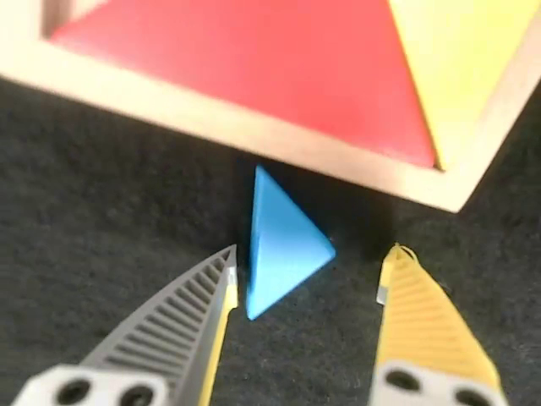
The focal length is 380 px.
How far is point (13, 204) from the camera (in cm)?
11.8
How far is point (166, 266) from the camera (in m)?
0.126
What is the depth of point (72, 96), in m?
0.100
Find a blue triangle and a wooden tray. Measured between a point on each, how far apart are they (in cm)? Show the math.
Blue triangle: at (284, 246), depth: about 11.3 cm
Wooden tray: at (254, 134), depth: about 10.3 cm
Difference across the image: about 3.2 cm
Depth difference = 11.3 - 10.3 = 1.0 cm
Straight-line distance = sqrt(difference across the image^2 + depth difference^2) = sqrt(3.2^2 + 1.0^2) = 3.4 cm
